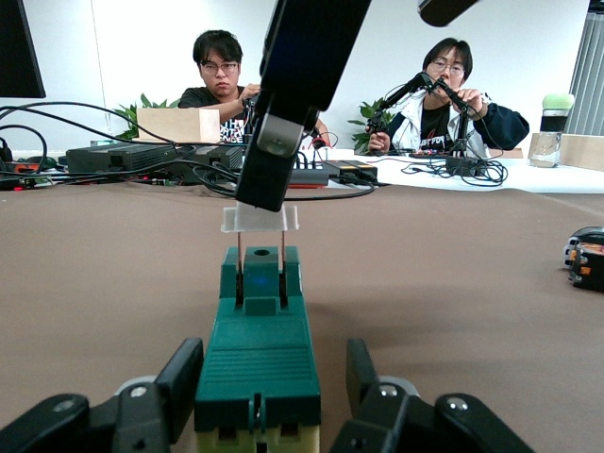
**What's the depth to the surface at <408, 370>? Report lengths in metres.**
0.184 m.

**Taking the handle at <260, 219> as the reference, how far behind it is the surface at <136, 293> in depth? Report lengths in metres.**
0.081 m.

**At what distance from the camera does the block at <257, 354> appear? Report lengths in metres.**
0.143 m.

